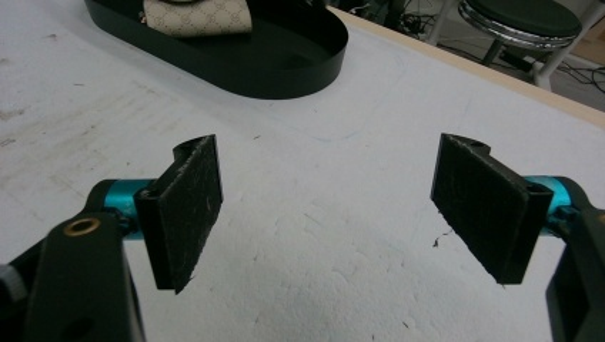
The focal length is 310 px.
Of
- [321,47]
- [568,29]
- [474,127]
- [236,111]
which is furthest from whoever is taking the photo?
[568,29]

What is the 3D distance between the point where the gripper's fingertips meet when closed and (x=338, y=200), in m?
0.100

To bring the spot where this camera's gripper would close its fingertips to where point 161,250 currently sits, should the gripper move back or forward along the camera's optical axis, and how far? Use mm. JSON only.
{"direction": "back", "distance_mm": 36}

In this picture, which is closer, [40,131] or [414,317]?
[414,317]

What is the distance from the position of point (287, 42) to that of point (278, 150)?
162 mm

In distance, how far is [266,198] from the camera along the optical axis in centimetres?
20.5

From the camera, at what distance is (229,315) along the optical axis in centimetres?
15.6

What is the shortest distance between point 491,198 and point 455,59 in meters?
0.349

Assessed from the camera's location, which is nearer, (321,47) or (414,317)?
(414,317)

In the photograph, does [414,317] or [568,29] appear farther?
[568,29]

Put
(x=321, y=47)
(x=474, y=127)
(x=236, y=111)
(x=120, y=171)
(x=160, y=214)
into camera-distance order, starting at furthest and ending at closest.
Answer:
(x=321, y=47), (x=474, y=127), (x=236, y=111), (x=120, y=171), (x=160, y=214)

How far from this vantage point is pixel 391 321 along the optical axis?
16.4 cm

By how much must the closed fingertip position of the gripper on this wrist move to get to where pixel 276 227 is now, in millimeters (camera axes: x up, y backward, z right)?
(-28, -79, -25)

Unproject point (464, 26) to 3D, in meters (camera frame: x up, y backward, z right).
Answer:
(0.908, -1.936, 1.021)

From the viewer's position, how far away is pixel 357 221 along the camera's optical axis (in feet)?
0.659

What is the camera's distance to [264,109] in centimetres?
26.2

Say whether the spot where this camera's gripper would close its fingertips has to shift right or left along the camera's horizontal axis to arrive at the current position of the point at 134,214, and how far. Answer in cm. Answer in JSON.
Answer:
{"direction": "left", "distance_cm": 5.1}

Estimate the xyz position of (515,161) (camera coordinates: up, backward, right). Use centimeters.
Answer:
(0.7, -25.7, 17.8)

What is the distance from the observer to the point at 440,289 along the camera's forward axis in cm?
17.8

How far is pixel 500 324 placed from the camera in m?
0.169

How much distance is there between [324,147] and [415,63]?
17.9cm

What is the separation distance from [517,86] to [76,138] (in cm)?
42.6

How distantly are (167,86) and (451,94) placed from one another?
0.885 feet

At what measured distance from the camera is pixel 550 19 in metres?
0.810

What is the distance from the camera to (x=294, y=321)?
158mm

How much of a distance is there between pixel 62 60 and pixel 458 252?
0.356 m

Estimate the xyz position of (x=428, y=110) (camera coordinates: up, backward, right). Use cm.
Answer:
(5.6, -28.8, 11.8)
